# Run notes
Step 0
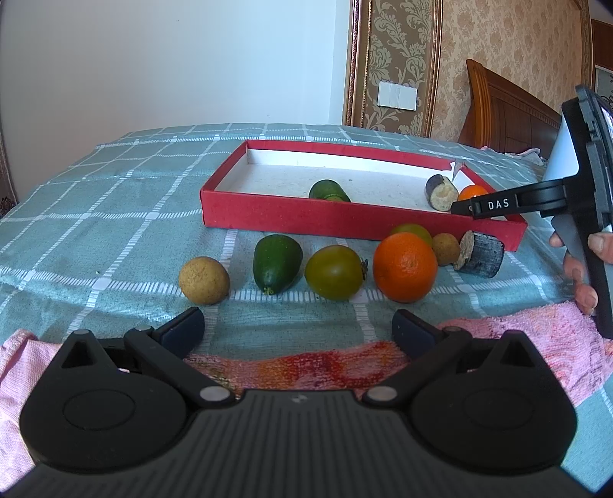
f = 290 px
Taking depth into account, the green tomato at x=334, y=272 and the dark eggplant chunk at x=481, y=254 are 5 in apart.
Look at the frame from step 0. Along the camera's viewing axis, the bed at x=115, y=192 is 12 in out.
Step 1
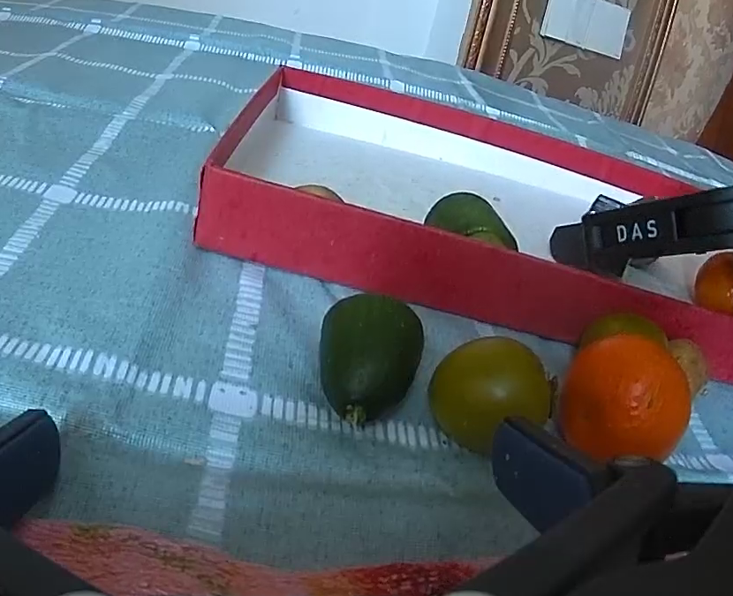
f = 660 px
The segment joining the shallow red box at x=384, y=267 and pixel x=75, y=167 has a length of 6 in.
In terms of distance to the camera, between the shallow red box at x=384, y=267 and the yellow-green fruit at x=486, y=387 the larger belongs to the shallow red box.
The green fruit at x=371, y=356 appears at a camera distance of 7 in.
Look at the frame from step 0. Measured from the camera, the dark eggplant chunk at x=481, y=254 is 7 in away.
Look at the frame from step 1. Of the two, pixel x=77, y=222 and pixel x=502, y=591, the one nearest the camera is pixel x=502, y=591.
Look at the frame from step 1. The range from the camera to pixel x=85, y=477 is 6 in.
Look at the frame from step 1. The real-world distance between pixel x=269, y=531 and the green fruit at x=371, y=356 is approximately 2 in.
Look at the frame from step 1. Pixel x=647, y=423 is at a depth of 7 in.
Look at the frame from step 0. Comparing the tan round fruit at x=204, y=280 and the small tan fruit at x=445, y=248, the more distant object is the small tan fruit.
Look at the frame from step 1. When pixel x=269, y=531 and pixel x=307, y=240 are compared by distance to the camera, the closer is pixel x=269, y=531.
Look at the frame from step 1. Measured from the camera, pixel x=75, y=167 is 11 in away.
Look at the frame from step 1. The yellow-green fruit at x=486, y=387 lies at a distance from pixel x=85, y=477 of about 4 in.
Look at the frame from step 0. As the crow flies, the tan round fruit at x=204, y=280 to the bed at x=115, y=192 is 10 in.
